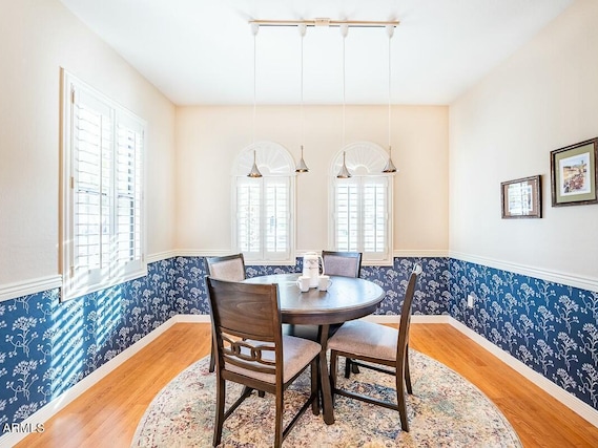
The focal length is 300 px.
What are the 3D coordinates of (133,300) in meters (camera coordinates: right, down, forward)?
(-1.67, 0.78, 3.07)

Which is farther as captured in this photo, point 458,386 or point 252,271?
point 252,271

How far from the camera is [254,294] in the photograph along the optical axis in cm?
158

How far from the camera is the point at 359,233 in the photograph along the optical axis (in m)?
3.90

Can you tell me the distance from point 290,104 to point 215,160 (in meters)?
1.23

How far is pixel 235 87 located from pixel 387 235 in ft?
8.52

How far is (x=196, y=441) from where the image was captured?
1.82 meters

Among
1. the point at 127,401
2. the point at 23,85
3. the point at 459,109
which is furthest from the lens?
the point at 459,109

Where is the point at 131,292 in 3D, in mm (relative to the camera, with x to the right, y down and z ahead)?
(-1678, 686, 3038)

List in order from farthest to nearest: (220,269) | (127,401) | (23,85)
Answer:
(220,269) > (127,401) > (23,85)

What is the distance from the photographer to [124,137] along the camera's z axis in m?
2.94

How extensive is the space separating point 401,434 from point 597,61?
2737 millimetres

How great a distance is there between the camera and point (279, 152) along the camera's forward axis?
13.0 ft

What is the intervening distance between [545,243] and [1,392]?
3855mm

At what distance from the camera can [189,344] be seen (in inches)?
129

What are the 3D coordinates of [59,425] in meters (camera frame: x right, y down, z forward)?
(-1.58, 1.33, 2.00)

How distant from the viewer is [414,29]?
243 centimetres

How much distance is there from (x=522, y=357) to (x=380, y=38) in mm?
3051

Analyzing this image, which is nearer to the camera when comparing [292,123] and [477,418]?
[477,418]

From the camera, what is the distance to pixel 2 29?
177 cm

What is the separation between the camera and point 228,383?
247cm

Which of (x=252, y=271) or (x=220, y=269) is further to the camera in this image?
(x=252, y=271)

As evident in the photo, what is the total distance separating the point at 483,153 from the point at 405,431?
2840 mm
